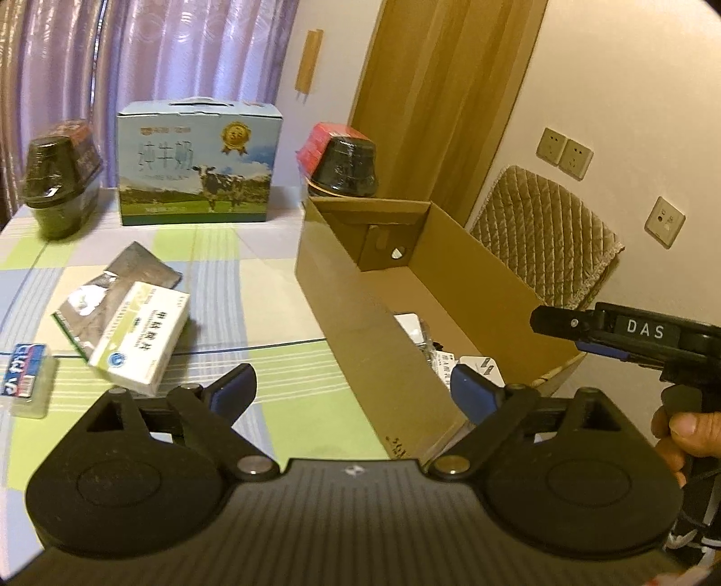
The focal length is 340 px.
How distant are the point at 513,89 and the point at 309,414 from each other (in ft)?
3.253

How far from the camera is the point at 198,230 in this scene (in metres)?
0.529

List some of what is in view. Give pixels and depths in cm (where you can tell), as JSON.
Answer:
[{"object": "small blue-labelled pack", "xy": [27, 374]}, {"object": "silver foil pouch", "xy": [121, 287], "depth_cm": 32.0}, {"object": "table", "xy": [271, 287], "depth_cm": 46.7}, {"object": "open cardboard box", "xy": [361, 315], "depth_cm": 32.3}, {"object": "white medicine box", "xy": [139, 339], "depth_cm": 27.7}]

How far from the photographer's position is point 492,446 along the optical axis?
65 millimetres

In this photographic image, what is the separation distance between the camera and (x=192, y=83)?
3.535 feet

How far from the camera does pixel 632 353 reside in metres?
0.133

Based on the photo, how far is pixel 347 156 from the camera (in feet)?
1.755

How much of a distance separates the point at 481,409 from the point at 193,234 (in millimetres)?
532

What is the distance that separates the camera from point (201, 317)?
15.39 inches

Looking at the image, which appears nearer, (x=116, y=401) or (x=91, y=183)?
(x=116, y=401)

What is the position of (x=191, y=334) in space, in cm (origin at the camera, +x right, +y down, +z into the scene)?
(-19.5, 5.5, 36.7)

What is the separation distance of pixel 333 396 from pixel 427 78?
2.404 ft

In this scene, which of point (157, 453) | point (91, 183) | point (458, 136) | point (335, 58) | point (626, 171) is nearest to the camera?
point (157, 453)

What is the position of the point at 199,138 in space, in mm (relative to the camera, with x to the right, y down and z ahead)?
(-241, -231, 449)

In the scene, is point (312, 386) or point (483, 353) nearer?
point (312, 386)

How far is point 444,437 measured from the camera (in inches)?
9.05

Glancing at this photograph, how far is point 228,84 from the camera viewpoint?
1145 millimetres

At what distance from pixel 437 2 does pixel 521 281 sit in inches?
26.48
